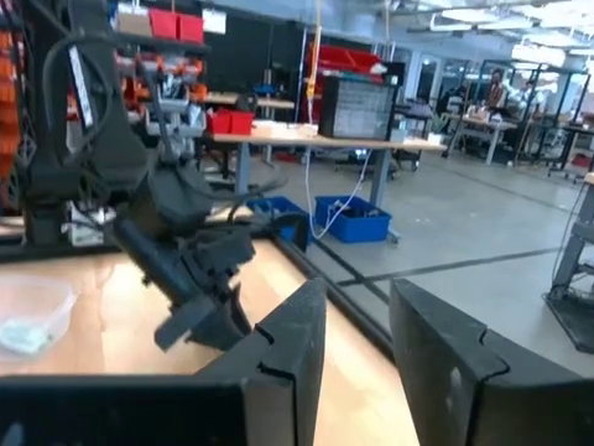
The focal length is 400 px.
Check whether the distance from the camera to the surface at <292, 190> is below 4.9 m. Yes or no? Yes
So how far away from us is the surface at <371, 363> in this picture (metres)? Approximately 0.473 m
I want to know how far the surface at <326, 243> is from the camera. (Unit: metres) Approximately 2.885 m
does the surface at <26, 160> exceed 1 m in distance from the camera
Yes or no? No
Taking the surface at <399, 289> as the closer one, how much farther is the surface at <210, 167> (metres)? Approximately 3.464 m
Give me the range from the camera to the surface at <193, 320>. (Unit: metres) Approximately 0.367 m
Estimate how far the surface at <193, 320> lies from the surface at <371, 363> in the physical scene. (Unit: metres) Approximately 0.226 m
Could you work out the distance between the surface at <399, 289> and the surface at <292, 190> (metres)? Approximately 3.628 m
